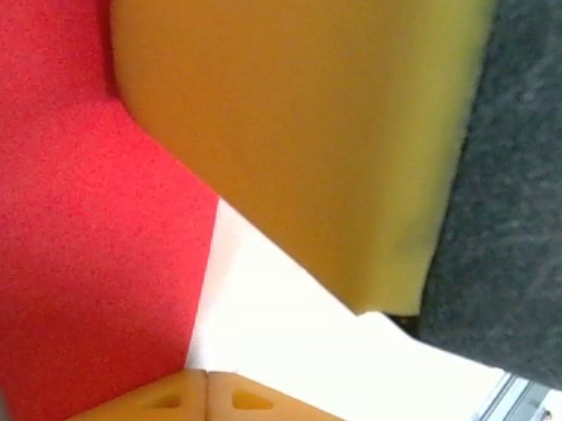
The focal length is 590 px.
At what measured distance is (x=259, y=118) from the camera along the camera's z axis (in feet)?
0.162

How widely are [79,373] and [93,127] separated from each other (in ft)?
0.106

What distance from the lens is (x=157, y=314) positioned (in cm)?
8.0

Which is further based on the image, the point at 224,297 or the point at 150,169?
the point at 224,297

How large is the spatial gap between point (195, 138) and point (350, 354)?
0.091m

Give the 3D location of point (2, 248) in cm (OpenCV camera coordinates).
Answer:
(-2.9, 0.4, 5.9)

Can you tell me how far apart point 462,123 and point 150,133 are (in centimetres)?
3.3

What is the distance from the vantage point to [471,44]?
0.038 metres

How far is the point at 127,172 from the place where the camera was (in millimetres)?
68

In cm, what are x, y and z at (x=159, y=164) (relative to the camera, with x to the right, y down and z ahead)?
(-1.5, -0.6, 7.2)

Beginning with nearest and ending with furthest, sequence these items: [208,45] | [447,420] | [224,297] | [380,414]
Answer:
[208,45] < [224,297] < [380,414] < [447,420]

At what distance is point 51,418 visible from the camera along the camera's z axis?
7.2 cm

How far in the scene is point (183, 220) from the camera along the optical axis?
0.254ft

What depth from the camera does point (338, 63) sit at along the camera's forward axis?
0.042 m

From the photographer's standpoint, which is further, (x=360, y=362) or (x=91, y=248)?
(x=360, y=362)

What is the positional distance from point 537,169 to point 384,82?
0.012m

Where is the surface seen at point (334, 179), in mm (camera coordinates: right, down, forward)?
(4, -2, 47)

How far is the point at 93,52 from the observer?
60 mm

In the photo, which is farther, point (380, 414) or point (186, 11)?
point (380, 414)

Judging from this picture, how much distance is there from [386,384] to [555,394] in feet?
0.744

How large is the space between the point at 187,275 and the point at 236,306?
0.018 meters

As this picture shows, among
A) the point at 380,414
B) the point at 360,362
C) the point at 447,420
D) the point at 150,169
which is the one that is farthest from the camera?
the point at 447,420

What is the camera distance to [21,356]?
2.58 inches
